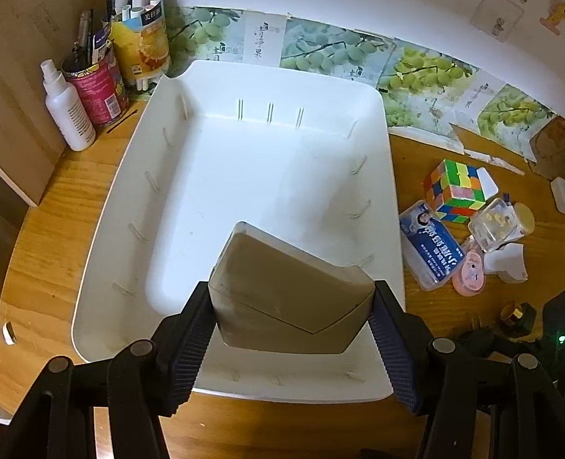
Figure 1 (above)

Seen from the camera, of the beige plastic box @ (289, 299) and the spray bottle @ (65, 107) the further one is the spray bottle.
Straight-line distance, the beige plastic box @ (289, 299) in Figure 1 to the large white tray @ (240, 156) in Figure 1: 271 mm.
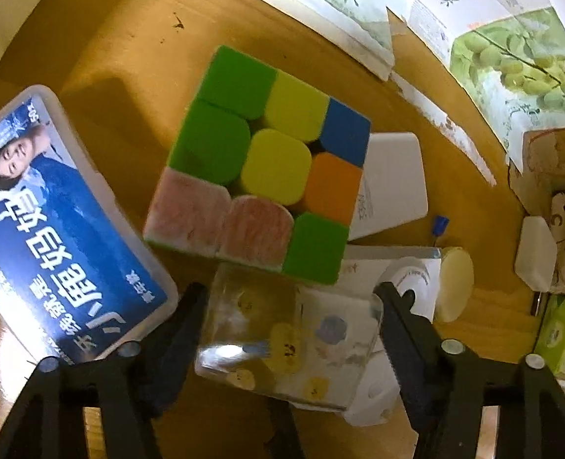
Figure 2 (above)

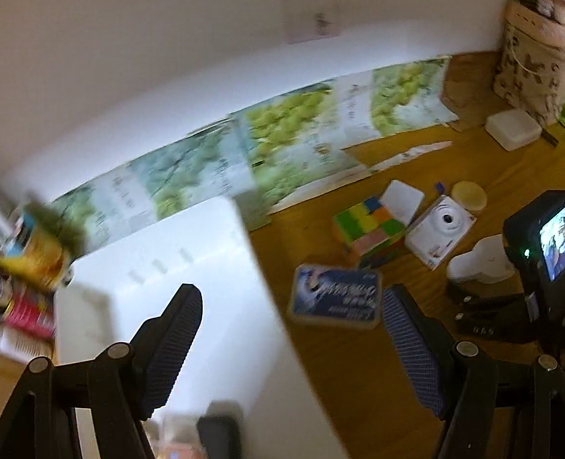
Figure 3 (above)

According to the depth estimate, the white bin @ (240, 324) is 319 mm from the camera.
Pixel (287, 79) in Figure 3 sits 351 mm from the camera.
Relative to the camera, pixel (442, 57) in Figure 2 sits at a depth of 188 mm.
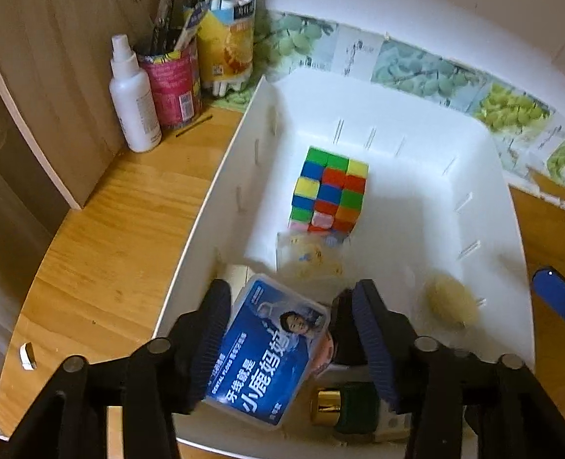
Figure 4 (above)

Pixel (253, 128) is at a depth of 255 mm.
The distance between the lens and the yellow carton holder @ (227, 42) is 287 mm.
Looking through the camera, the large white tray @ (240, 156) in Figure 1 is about 345 mm away.
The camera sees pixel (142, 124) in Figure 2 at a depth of 108 mm.
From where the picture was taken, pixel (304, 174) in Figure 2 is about 80 mm away.
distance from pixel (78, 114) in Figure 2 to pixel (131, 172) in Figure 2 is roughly 35 mm
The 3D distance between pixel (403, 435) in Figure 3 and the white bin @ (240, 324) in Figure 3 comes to 209 mm.
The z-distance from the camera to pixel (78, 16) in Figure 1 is 241 mm.
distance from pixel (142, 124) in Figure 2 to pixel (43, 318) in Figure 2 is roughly 83 mm
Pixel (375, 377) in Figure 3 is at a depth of 266 mm.
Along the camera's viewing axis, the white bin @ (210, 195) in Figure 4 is 185 mm out.
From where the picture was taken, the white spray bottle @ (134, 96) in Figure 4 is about 244 mm away.
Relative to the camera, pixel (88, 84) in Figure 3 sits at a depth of 260 mm.
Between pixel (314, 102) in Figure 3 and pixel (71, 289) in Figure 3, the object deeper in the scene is pixel (314, 102) in Figure 3.
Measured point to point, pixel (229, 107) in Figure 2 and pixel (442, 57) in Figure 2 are 212 mm apart.
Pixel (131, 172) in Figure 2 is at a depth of 108 mm.
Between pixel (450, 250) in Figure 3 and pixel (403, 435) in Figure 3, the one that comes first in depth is pixel (403, 435) in Figure 3.
